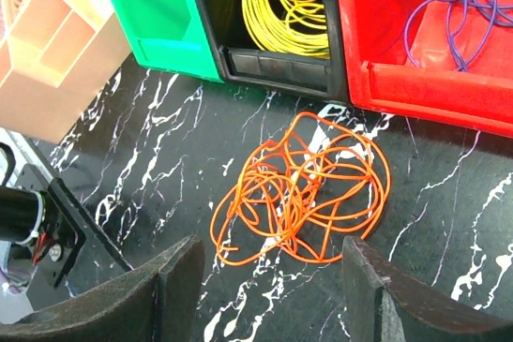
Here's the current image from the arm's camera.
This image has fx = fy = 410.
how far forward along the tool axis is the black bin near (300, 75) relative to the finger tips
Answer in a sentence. The axial distance from the jaws to the black bin near (300, 75) is 148 mm.
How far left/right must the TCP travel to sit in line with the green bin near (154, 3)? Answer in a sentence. The arm's lateral step to align the jaws with the green bin near (154, 3) is 112 mm left.
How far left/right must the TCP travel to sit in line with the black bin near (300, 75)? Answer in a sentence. Taken left-right from the claw, the black bin near (300, 75) is located 16 mm right.
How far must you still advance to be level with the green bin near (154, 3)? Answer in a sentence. The remaining forward travel before the fingers are even with the green bin near (154, 3) is 286 mm.
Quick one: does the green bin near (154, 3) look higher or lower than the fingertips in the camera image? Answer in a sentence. The green bin near (154, 3) is higher in the camera image.
